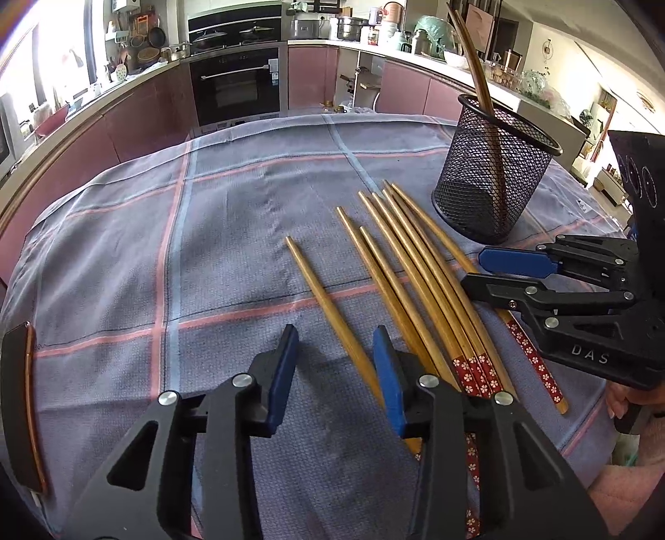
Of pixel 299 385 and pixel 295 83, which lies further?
pixel 295 83

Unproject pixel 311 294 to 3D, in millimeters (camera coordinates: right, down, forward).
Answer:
(-13, 15, 144)

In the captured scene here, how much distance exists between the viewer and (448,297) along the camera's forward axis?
5.66 inches

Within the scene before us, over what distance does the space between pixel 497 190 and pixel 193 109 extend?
2.400 metres

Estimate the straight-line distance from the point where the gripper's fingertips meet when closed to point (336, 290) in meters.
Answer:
0.028

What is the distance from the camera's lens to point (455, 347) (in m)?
0.124

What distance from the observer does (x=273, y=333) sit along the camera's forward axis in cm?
12.8

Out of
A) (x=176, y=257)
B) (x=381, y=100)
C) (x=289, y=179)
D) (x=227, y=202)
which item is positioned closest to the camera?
(x=176, y=257)

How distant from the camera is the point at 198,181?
20.5cm

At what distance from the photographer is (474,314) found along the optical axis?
0.449 feet

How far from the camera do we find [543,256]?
0.127 m

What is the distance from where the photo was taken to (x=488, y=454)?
0.048 metres

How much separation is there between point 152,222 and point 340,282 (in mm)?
162

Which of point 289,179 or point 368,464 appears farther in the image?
point 289,179

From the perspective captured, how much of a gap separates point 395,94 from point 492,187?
1.181m

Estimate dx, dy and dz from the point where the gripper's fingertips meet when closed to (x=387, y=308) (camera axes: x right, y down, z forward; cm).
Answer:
(3.0, -1.3, 1.1)

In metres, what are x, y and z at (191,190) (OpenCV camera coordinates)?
(-0.128, -0.070, 0.197)

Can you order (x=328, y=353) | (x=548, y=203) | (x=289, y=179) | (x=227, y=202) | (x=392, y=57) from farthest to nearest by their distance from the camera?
(x=392, y=57), (x=548, y=203), (x=289, y=179), (x=227, y=202), (x=328, y=353)

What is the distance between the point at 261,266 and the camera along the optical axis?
153mm

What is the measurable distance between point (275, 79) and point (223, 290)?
91.35 inches

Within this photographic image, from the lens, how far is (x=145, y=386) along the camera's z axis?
0.097 meters

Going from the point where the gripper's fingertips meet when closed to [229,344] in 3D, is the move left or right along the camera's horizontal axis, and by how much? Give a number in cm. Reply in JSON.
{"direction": "left", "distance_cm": 5.4}

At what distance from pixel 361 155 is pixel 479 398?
240 millimetres

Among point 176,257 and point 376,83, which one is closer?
point 176,257

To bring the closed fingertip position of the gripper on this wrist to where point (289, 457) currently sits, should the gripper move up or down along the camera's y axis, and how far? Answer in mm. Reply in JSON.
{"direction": "down", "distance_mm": 49}

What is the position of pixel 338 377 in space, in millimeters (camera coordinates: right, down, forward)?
(2, 53, 116)

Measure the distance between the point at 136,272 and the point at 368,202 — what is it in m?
0.182
